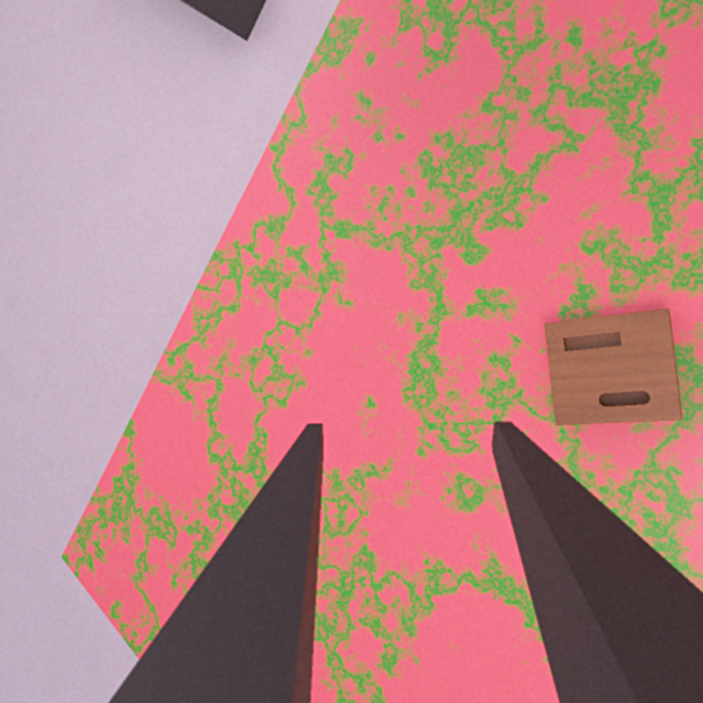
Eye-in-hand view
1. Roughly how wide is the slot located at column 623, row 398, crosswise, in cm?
1
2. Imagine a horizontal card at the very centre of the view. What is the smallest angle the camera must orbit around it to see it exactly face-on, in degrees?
29
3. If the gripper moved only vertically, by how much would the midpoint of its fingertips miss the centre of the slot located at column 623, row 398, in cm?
3
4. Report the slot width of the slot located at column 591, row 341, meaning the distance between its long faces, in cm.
1
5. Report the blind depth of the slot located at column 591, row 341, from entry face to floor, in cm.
1
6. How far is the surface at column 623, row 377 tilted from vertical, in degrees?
90
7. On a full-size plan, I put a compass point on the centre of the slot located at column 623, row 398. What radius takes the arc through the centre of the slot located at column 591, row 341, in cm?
4
